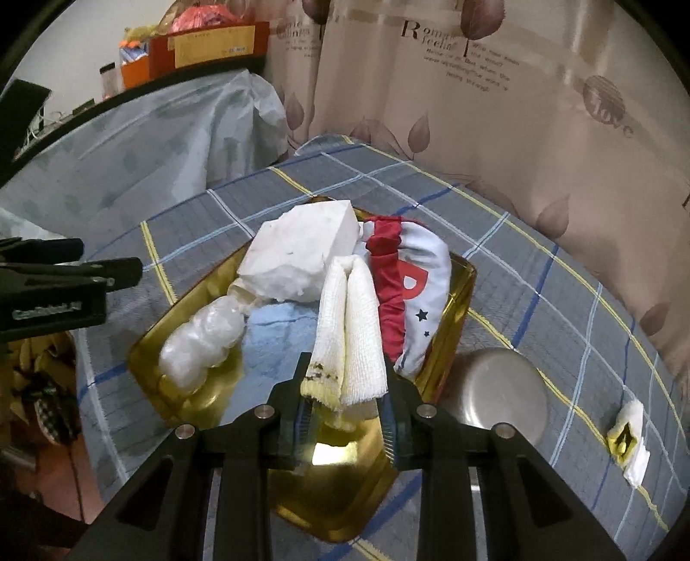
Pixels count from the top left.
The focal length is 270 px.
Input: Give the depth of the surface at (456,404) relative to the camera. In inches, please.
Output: About 5.9 inches from the camera.
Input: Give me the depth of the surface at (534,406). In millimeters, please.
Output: Roughly 144 millimeters from the viewpoint.
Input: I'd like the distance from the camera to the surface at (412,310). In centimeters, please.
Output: About 18.5 centimeters.
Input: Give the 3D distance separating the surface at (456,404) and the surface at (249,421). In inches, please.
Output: 5.3 inches
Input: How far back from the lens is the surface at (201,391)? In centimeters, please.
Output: Somewhere near 16.5 centimeters.
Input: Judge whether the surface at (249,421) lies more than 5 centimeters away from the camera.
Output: Yes
